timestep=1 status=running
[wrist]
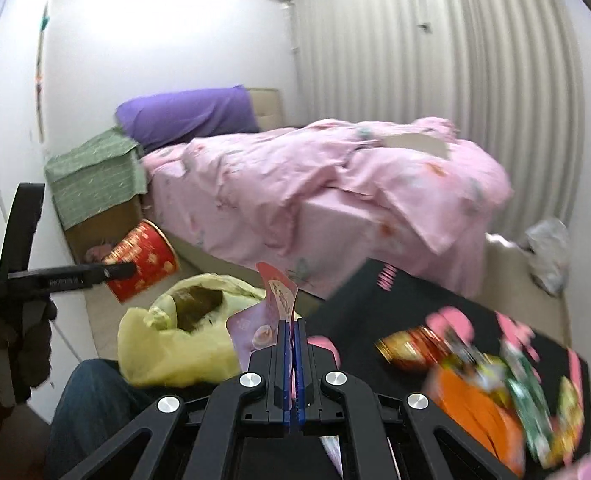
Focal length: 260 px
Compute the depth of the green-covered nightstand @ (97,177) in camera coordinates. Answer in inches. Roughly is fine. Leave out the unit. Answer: 47
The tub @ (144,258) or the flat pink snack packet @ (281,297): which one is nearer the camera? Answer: flat pink snack packet
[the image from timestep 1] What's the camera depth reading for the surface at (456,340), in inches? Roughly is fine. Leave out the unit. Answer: 10
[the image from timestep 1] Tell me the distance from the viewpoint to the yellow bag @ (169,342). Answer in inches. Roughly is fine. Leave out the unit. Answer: 11
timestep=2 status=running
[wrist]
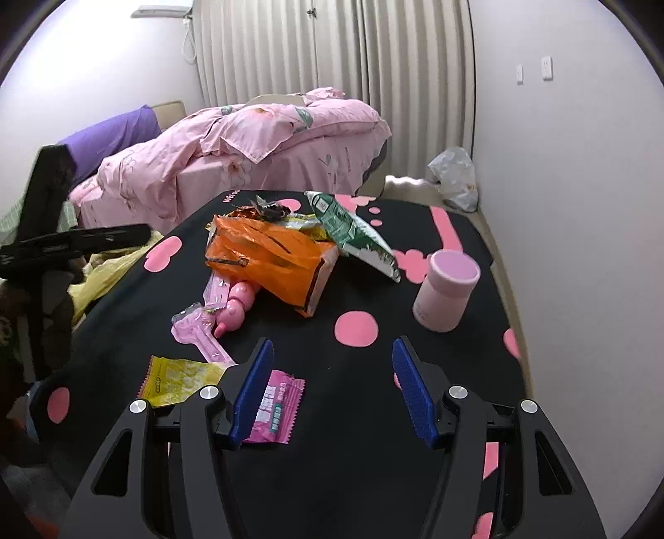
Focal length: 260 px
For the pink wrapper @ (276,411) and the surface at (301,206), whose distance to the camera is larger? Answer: surface at (301,206)
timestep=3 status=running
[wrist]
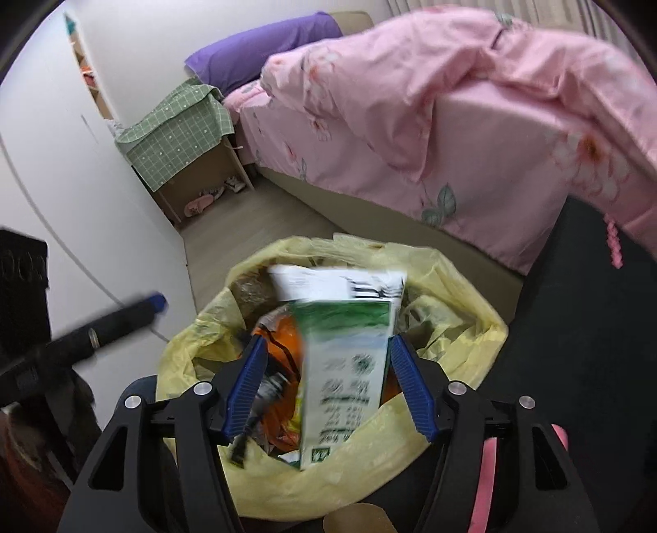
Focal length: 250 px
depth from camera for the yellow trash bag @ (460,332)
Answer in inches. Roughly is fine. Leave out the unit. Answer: 6
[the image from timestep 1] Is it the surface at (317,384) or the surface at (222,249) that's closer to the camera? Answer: surface at (317,384)
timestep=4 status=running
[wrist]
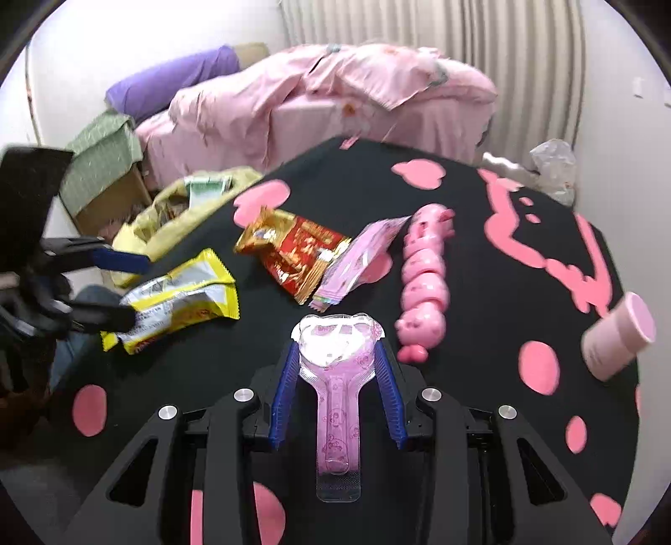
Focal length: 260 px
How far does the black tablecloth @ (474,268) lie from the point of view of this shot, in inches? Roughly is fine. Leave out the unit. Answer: 8
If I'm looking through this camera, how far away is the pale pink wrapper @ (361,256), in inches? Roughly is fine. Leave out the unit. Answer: 7
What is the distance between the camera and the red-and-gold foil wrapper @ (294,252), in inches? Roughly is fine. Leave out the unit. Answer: 8
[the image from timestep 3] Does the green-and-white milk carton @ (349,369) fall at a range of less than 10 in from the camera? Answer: Yep
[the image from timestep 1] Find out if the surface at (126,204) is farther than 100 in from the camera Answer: Nope
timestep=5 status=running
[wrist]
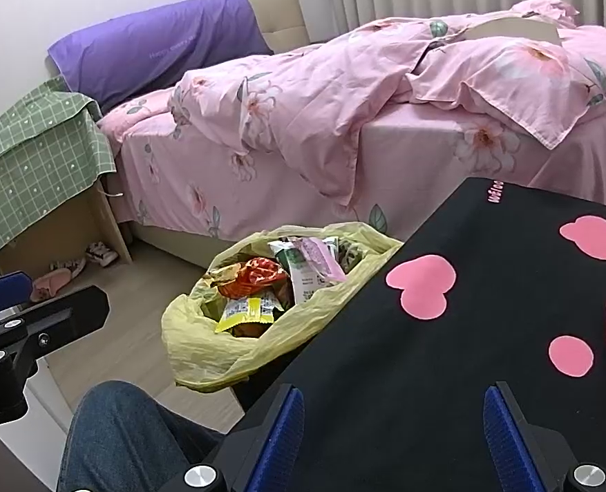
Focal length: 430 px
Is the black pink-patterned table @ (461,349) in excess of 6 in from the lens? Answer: Yep
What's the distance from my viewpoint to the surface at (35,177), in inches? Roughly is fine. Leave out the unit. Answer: 56
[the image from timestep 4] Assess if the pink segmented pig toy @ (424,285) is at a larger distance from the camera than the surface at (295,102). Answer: Nope
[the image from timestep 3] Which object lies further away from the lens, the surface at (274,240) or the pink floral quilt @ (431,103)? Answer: surface at (274,240)
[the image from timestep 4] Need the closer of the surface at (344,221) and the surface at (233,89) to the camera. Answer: surface at (344,221)
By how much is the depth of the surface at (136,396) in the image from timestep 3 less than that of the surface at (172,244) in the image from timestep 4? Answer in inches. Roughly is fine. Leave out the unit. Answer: 8
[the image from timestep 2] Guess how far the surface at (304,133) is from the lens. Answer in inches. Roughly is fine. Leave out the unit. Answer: 21
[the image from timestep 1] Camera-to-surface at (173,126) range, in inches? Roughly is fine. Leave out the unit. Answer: 65
